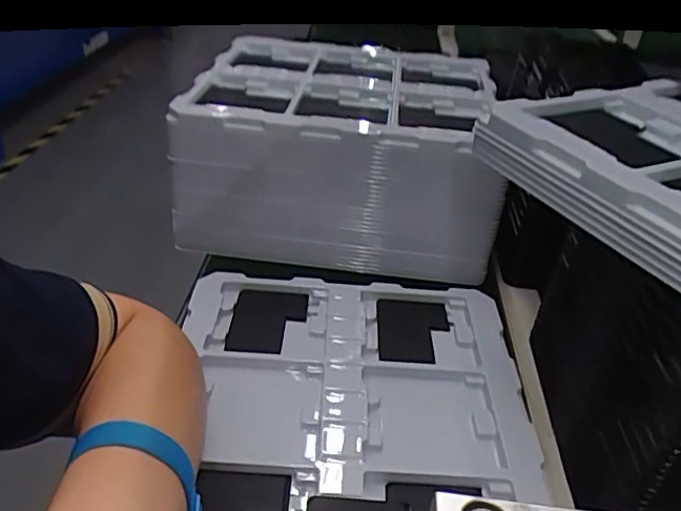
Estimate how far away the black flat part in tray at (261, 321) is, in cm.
52.4
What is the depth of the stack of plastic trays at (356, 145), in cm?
66.5
